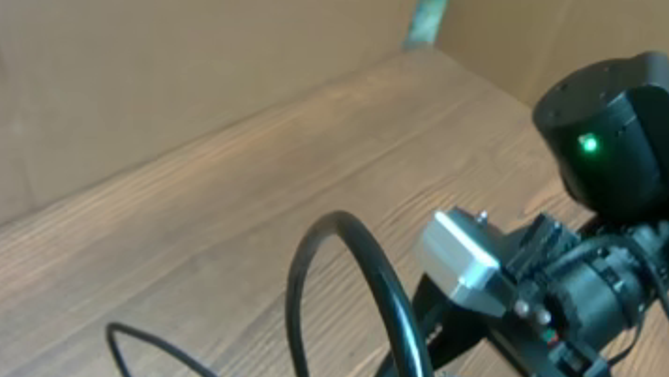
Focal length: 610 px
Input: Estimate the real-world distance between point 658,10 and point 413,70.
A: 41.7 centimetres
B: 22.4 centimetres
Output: A
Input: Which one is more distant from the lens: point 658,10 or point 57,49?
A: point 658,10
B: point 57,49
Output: A
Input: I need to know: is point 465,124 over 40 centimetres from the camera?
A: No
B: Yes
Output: B
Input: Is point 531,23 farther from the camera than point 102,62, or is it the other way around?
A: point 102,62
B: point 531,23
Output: B
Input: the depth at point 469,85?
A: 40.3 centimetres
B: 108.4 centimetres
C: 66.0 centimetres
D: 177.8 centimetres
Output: B
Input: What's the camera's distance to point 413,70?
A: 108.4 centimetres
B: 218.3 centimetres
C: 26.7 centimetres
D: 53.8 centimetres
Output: A
